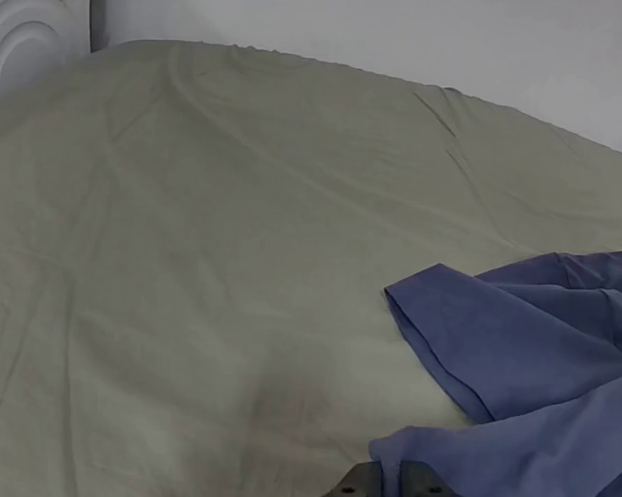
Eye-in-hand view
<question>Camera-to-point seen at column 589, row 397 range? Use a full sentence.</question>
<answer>The range from the camera to the point seen at column 589, row 397 is 18.9 cm.</answer>
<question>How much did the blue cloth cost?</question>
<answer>Can't tell from the photo.</answer>
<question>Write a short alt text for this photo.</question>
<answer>A robot gripper holds part of a blue cloth over a surface covered with a pale greenish sheet.</answer>
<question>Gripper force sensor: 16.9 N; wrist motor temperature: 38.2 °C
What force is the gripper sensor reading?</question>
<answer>The gripper force sensor reads 16.9 N.</answer>
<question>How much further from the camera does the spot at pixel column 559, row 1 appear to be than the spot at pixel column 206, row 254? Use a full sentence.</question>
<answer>Measured from the camera, the spot at pixel column 559, row 1 sits behind the spot at pixel column 206, row 254 by 44.8 cm.</answer>
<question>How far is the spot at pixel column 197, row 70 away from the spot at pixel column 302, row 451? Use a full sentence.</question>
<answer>The actual distance between the spot at pixel column 197, row 70 and the spot at pixel column 302, row 451 is close to 71.4 cm.</answer>
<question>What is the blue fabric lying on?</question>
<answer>The blue fabric is lying on a pale greenish sheet.</answer>
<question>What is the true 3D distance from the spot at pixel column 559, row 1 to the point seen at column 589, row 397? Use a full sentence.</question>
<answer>Measured point to point, the spot at pixel column 559, row 1 and the point seen at column 589, row 397 are 103.4 cm apart.</answer>
